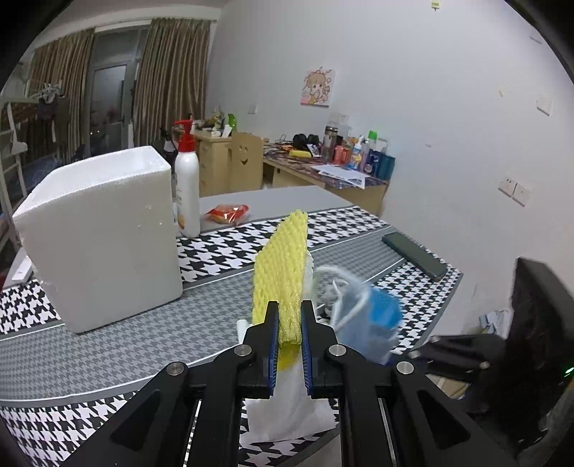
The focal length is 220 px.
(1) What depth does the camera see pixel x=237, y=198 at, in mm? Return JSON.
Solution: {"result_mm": 537}
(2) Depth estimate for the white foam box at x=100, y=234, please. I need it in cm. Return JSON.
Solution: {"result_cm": 14.4}
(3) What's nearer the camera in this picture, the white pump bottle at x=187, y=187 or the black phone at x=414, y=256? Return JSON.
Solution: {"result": "white pump bottle"}
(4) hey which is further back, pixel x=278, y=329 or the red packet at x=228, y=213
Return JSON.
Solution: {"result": "red packet at x=228, y=213"}
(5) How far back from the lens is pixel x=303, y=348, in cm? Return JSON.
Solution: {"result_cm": 8.6}
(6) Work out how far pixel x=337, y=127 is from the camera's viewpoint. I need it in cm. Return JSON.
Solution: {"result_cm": 122.4}
